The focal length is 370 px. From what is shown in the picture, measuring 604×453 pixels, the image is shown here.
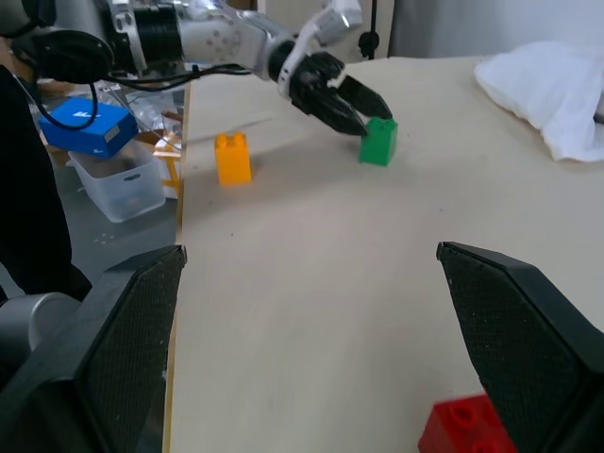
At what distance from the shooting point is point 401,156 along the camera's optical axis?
409mm

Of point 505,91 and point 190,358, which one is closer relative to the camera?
point 190,358

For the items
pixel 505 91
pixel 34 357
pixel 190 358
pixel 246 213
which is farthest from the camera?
pixel 505 91

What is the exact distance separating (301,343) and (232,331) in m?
0.043

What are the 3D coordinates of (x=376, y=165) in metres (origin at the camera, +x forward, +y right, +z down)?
(0.393, 0.085, -0.063)

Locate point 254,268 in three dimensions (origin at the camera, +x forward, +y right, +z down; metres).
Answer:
(0.273, -0.030, 0.032)

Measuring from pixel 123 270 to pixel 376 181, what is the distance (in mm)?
317

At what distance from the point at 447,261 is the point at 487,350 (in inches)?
0.98

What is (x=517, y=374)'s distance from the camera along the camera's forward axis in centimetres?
6.9

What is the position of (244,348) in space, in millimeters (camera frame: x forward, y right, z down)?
(218, -30, 73)

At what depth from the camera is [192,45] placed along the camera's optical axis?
377mm

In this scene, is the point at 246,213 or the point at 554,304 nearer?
the point at 554,304

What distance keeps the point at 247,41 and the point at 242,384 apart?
0.344 metres

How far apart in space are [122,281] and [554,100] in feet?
1.736

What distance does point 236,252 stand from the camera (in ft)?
0.945

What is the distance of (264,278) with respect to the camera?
26.4 centimetres

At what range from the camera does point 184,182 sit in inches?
14.53

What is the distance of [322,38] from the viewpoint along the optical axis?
0.380 meters

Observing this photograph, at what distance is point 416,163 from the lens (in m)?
0.397

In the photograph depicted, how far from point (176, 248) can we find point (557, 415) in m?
0.088

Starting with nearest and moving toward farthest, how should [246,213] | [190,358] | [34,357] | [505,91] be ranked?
1. [34,357]
2. [190,358]
3. [246,213]
4. [505,91]

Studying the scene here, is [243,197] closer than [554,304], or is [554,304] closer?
[554,304]

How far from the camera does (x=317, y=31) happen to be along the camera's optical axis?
1.236 feet
